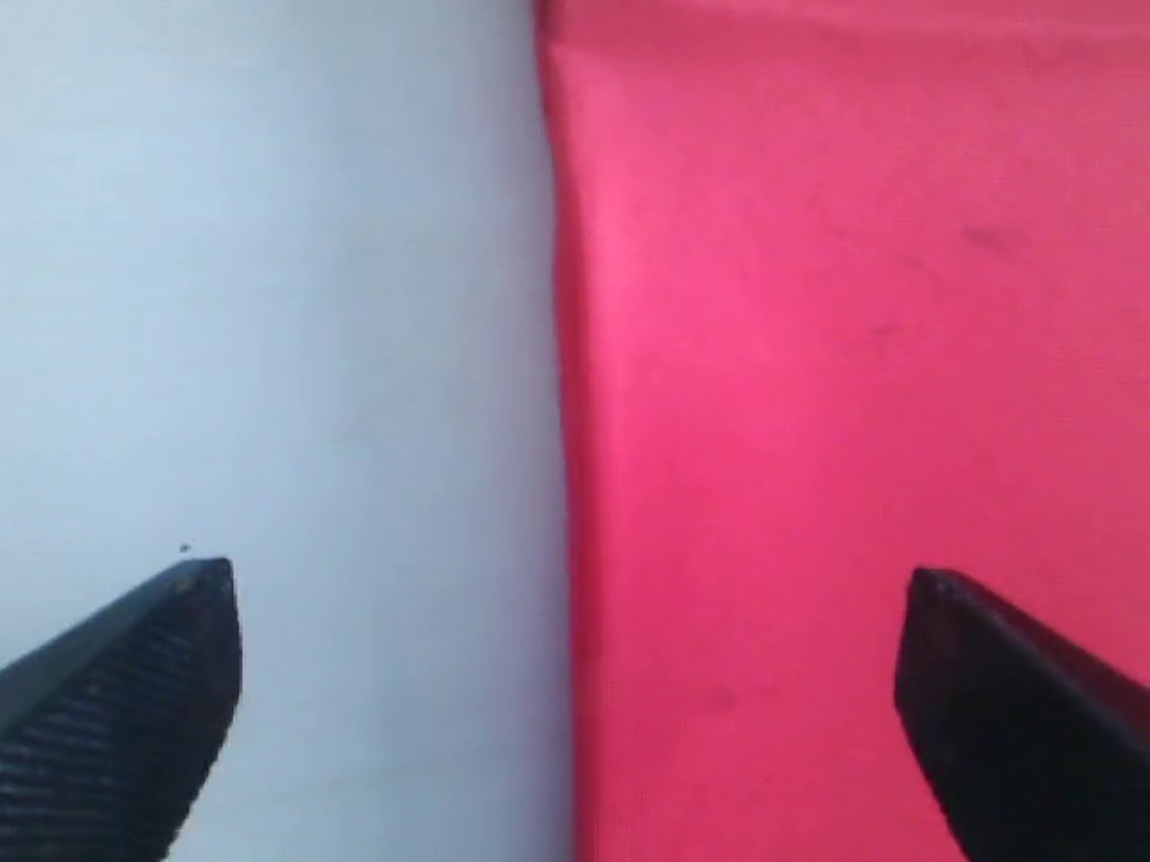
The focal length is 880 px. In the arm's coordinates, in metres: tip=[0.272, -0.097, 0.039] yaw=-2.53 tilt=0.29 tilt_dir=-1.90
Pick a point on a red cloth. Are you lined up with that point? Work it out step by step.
Red cloth: at (856, 232)
Where the gripper would land: (515, 504)
Error right in the image ≈ 0.069 m
Error up in the image ≈ 0.052 m
Image right, in the arm's axes = (cos(yaw), sin(yaw)) = (cos(-2.53), sin(-2.53)) = (-0.819, -0.574)
Image up, in the arm's axes = (-sin(yaw), cos(yaw)) = (0.574, -0.819)
Move = error right · image right + error up · image up = 0.069 · (-0.819, -0.574) + 0.052 · (0.574, -0.819) = (-0.027, -0.082) m
Target = tip + move = (0.272, -0.097) + (-0.027, -0.082) = (0.245, -0.179) m
Distance to move = √((-0.027)² + (-0.082)²) = 0.086 m
Lined up (within 0.02 m)? 0.086 ≥ 0.02, so no
